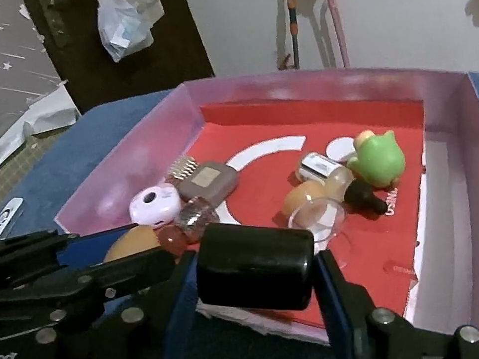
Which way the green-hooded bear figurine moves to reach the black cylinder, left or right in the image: left.
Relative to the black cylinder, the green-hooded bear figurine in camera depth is farther.
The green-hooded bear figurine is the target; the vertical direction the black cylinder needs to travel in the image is up.
